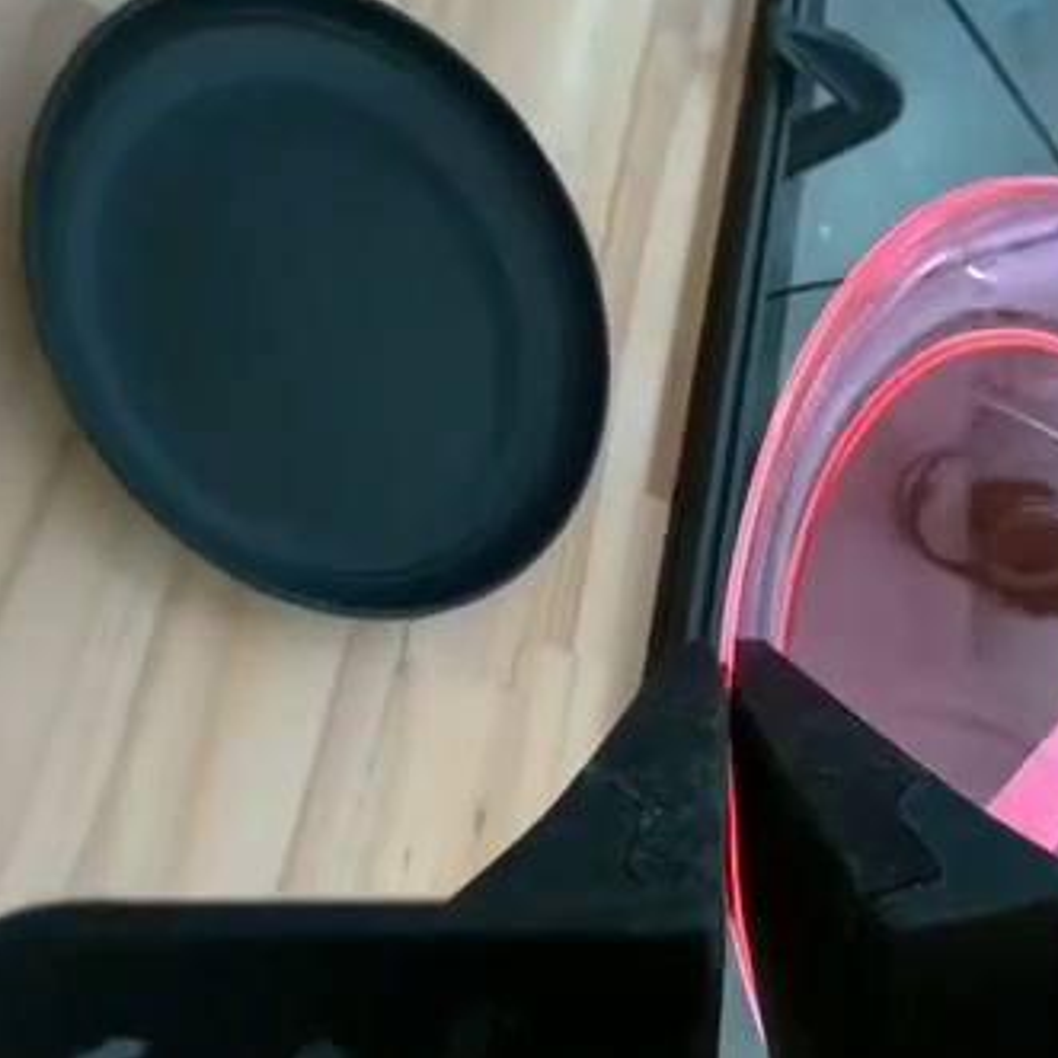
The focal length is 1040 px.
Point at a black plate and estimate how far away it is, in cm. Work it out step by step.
Location: (314, 292)
Opposite edges: (116, 14), (513, 570)
Span in pixels = √((513 - 116)² + (570 - 14)²) = 683 px
Real span ≈ 19.2 cm
Depth = focal length × real span / span in pixels = 1040 × 19.2 / 683 = 29.2 cm
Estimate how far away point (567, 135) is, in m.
0.428
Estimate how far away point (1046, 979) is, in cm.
4.1
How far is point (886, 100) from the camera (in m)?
0.554
